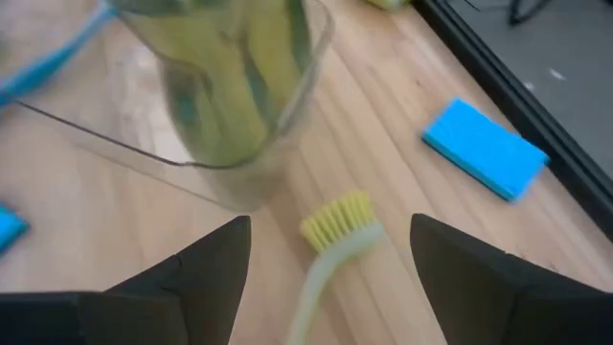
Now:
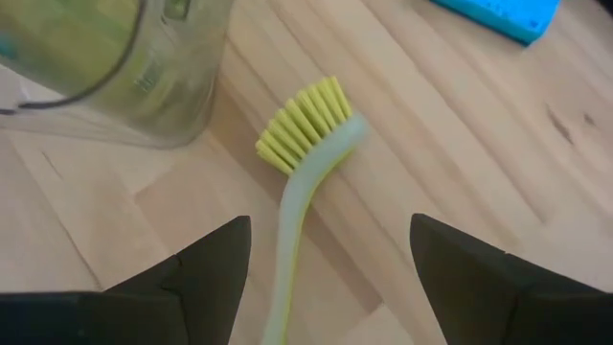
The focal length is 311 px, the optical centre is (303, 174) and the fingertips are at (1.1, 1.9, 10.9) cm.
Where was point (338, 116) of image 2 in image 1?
[365, 219]
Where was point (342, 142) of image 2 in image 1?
[364, 238]
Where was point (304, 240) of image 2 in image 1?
[318, 308]
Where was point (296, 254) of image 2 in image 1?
[311, 318]
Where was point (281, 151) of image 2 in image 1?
[319, 233]
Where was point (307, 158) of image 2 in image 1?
[336, 243]
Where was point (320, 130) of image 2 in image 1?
[350, 226]
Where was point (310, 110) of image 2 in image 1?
[346, 210]
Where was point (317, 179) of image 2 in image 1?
[339, 259]
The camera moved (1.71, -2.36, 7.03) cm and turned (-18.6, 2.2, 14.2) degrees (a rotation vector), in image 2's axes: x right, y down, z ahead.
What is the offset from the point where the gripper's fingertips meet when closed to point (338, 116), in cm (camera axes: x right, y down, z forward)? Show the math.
Same point in image 1: (365, 219)
Lens distortion: small
Without the rotation = (365, 219) rotated by (18.6, -2.2, -14.2) degrees = (350, 103)
Disparity in y = 103 - 116 = -13 px
Pixels from centre = 103 - 174 = -71 px
Depth = (focal length * move down - pixels from centre * move ahead) / disparity = (311 * (-2.36) - (-71) * 7.03) / (-13) = (-733.96 - (-499.13)) / (-13) = -234.83 / (-13) = 18.1 cm
Right of the camera = (x - centre x) * depth / focal length = (338 - 303) * 18.1 / 311 = 2.0 cm
Down from the camera = (y - centre y) * depth / focal length = (116 - 174) * 18.1 / 311 = -3.4 cm
Offset = (right, down, depth) - fingertips = (2.0, -3.4, 18.1) - (1.1, 1.9, 10.9) = (0.9, -5.3, 7.2) cm
Between the fingers? no
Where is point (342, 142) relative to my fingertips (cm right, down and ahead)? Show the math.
Same point in image 1: (364, 238)
Lens distortion: small
Without the rotation = (364, 238) rotated by (18.6, -2.2, -14.2) degrees = (353, 122)
Disparity in y = 122 - 142 = -20 px
Pixels from centre = 122 - 174 = -52 px
Depth = (focal length * move down - pixels from centre * move ahead) / disparity = (311 * (-2.36) - (-52) * 7.03) / (-20) = (-733.96 - (-365.56)) / (-20) = -368.4 / (-20) = 18.4 cm
Right of the camera = (x - centre x) * depth / focal length = (342 - 303) * 18.4 / 311 = 2.3 cm
Down from the camera = (y - centre y) * depth / focal length = (142 - 174) * 18.4 / 311 = -1.9 cm
Offset = (right, down, depth) - fingertips = (2.3, -1.9, 18.4) - (1.1, 1.9, 10.9) = (1.2, -3.8, 7.5) cm
Between the fingers? no
